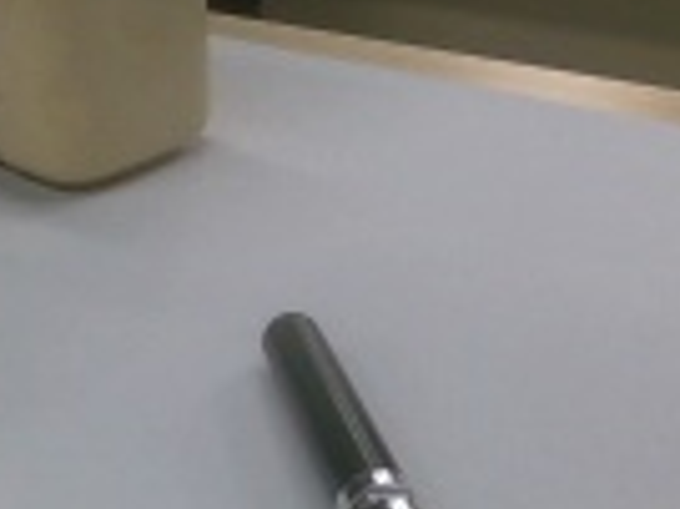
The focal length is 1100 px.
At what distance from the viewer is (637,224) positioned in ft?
1.242

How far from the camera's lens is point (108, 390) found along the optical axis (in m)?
0.290

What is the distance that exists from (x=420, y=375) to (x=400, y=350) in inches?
0.56

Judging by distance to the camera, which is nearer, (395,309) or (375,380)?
(375,380)

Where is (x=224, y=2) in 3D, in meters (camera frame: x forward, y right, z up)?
(1.468, -0.156, 0.325)

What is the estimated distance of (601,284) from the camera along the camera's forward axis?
0.341 metres

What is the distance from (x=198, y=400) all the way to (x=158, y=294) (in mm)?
60

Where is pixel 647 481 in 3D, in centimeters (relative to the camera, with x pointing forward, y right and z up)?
(25.7, 6.9, -5.2)

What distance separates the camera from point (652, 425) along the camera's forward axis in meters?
0.276

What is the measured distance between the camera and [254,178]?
41.8 centimetres

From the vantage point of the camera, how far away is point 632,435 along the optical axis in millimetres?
273

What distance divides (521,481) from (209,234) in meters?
0.158

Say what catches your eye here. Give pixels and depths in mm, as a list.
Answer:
- cup (73, 17): 379 mm

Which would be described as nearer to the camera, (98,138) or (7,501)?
(7,501)

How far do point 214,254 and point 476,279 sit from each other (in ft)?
0.277

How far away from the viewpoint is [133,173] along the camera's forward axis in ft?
1.392

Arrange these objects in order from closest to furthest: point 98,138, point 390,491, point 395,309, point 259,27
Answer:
point 390,491, point 395,309, point 98,138, point 259,27

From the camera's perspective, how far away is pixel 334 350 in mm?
308
